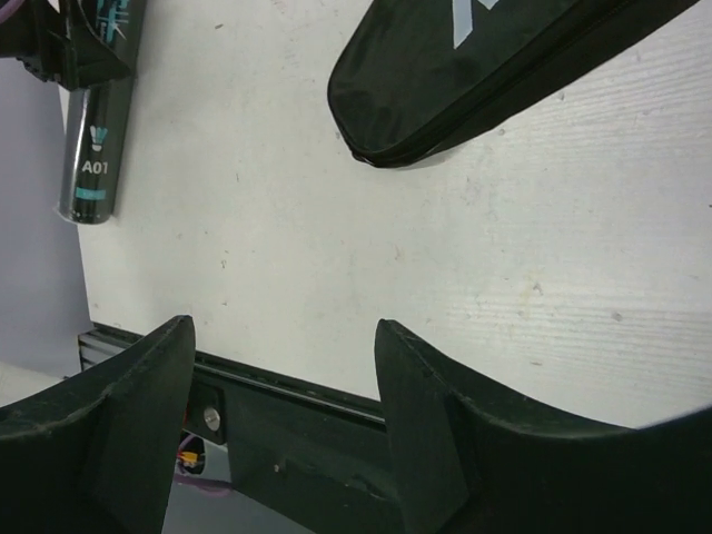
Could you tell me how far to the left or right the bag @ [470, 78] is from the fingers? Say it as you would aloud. right: twelve centimetres
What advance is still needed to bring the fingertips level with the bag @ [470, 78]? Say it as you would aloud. twenty centimetres
